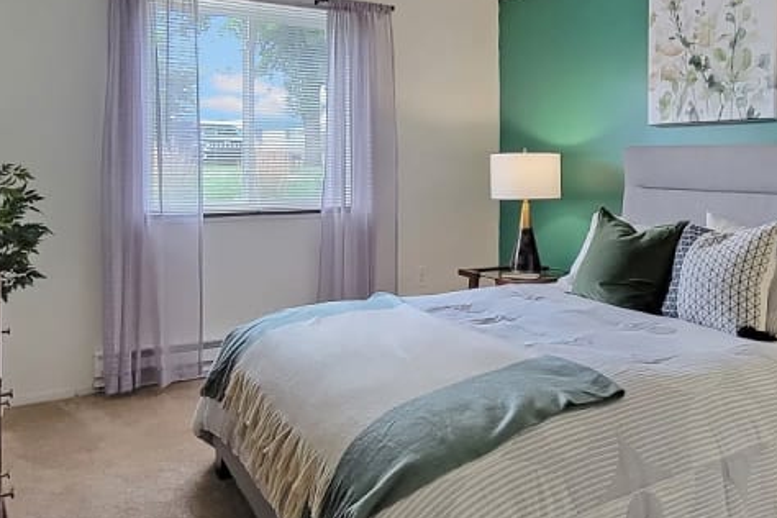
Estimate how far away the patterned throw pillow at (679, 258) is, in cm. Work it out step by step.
Endpoints: (699, 225), (661, 314)
Real size ≈ 38.3 cm
Size in pixels = √((699 - 661)² + (314 - 225)²) = 97 px
Focal length ≈ 800 px
Distance = focal length · real size / size in pixels = 800 · 38.3 / 97 = 315.9 cm
